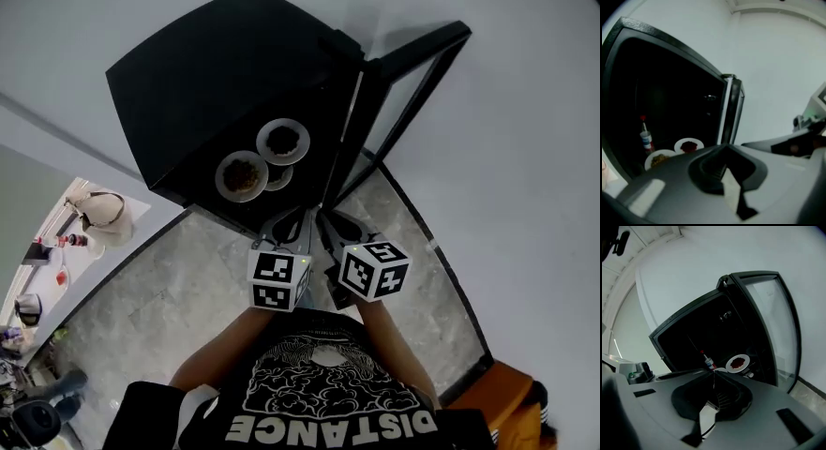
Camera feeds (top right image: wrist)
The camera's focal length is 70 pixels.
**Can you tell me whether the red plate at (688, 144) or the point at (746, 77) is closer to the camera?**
The red plate at (688, 144).

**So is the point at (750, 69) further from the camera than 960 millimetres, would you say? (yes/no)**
No.

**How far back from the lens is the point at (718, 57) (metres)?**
0.65 metres.

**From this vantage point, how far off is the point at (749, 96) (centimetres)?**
56 centimetres.

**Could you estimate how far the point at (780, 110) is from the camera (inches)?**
16 inches.

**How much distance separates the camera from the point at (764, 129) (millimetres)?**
495 millimetres.

